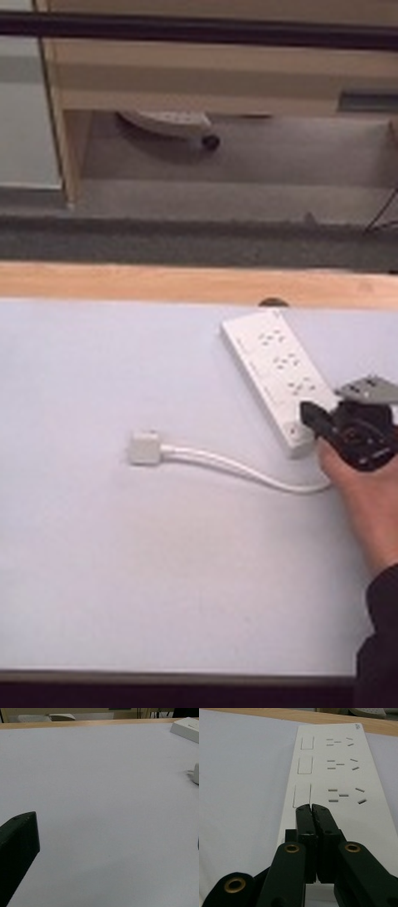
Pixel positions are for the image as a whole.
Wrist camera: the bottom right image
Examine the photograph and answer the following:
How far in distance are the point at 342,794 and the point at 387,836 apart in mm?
49

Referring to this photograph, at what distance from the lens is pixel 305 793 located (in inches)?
6.25

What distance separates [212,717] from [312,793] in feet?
1.05

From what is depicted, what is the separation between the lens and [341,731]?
22.6cm

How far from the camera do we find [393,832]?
0.13m

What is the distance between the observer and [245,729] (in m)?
0.31

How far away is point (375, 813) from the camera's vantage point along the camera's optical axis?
139mm

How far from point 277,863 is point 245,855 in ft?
0.32

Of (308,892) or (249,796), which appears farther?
(249,796)

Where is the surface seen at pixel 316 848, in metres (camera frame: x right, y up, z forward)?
(0.007, -0.017, 0.076)

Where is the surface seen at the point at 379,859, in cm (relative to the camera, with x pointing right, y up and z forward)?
(5.1, -3.3, 11.5)

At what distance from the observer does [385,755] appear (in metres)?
0.23

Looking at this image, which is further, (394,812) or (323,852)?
(394,812)

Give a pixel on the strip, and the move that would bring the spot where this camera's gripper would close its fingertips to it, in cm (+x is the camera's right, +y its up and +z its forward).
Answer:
(343, 786), offset (3.4, 2.5, 4.9)

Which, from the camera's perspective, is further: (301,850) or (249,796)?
(249,796)

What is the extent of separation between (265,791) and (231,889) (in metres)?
0.15

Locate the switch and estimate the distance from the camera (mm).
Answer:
(303,795), 157 mm

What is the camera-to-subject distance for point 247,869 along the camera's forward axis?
0.14m

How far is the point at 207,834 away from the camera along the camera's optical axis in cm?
16.8
